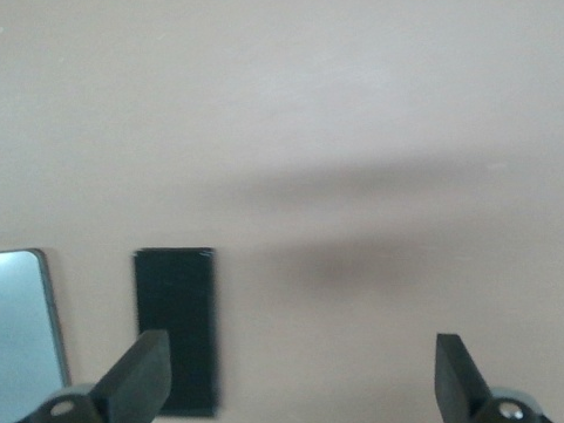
Does the phone seen at column 6, row 335 appear on the left or right relative to the tool tip?
A: right
B: left
B
Is the phone seen at column 6, row 335 beyond where the jaws end up after a 56 cm advance along their pointing direction?
A: No
B: Yes
A
